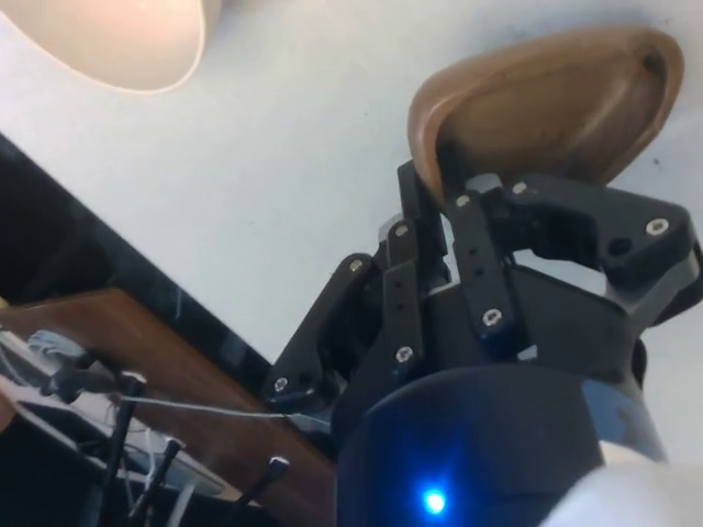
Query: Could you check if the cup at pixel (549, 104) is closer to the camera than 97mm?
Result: no
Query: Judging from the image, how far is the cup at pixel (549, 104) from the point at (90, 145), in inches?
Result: I get 14.0in.
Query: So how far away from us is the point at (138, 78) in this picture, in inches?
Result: I'd estimate 12.1in.
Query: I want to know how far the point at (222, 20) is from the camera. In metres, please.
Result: Somewhere near 0.334m.
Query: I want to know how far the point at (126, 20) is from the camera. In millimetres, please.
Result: Estimated at 323mm.
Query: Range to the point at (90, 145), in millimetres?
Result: It's 474mm away.
